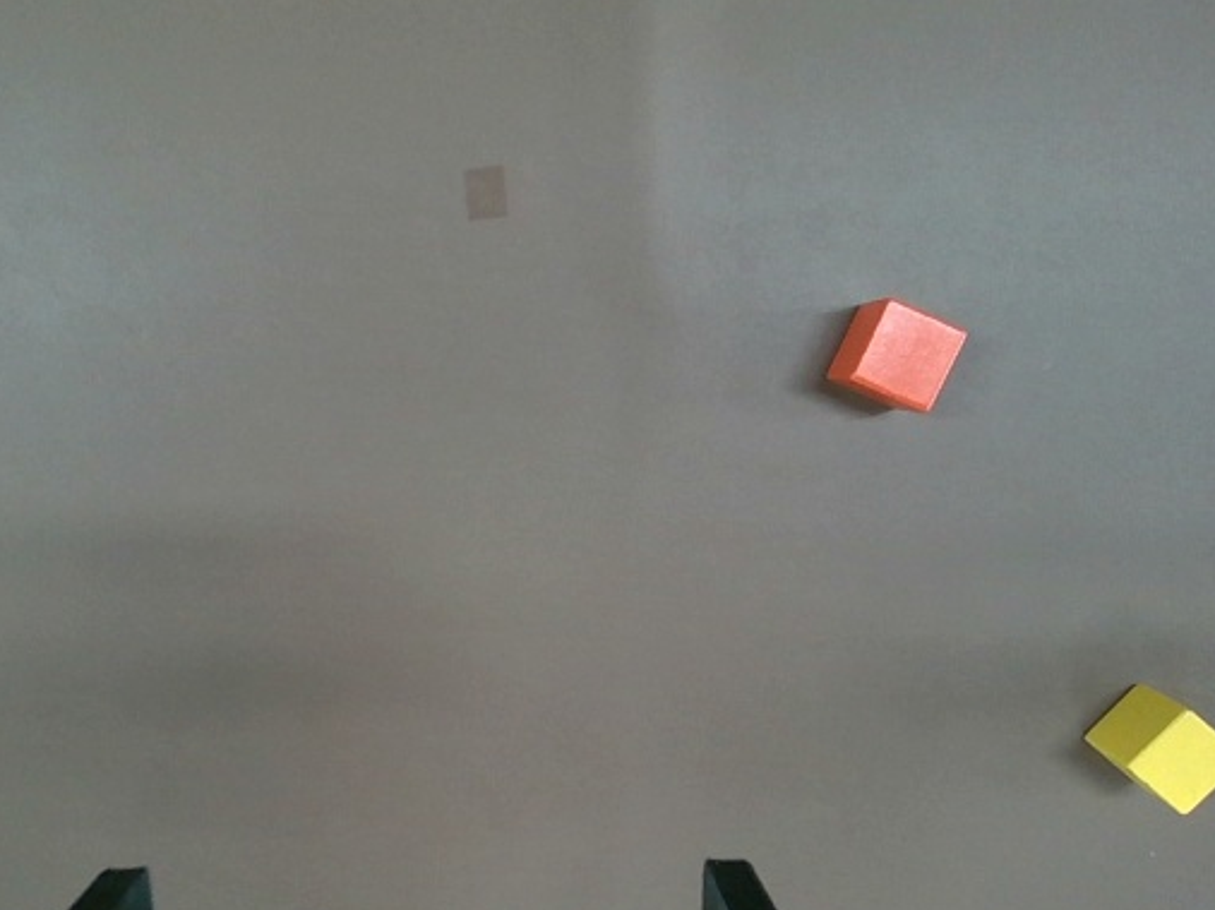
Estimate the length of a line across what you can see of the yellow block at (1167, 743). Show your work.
Physical size ≈ 5.2 cm
Opposite edges: (1136, 780), (1194, 713)
Size in the image = sqrt((1194 - 1136)^2 + (780 - 713)^2) = 89 px
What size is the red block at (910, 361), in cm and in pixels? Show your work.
Physical size ≈ 5.9 cm
Opposite edges: (847, 333), (946, 377)
Size in the image = sqrt((946 - 847)^2 + (377 - 333)^2) = 108 px
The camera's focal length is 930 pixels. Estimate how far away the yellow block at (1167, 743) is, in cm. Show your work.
Distance = focal length * physical size / size in the image = 930 * 5.2 / 89 = 54.3 cm
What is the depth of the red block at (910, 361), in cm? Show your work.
Distance = focal length * physical size / size in the image = 930 * 5.9 / 108 = 50.8 cm
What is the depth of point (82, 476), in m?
0.595
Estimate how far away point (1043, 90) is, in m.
0.533
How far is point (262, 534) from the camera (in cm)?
59.6
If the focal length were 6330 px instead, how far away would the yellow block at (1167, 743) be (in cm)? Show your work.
Distance = focal length * physical size / size in the image = 6330 * 5.2 / 89 = 369.8 cm
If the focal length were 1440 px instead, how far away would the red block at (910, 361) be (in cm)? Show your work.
Distance = focal length * physical size / size in the image = 1440 * 5.9 / 108 = 78.7 cm
